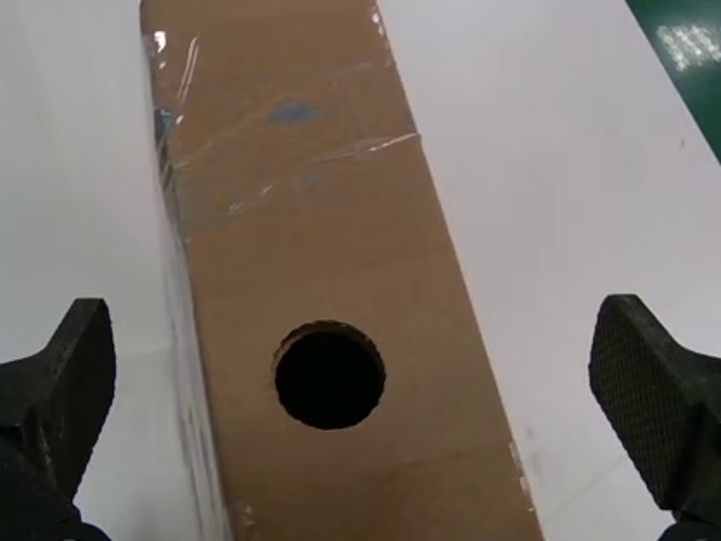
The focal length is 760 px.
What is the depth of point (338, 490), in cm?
12.3
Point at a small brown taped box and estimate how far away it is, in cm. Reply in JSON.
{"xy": [382, 521], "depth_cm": 12.2}
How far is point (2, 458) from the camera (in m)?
0.10
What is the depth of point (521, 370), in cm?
34.1
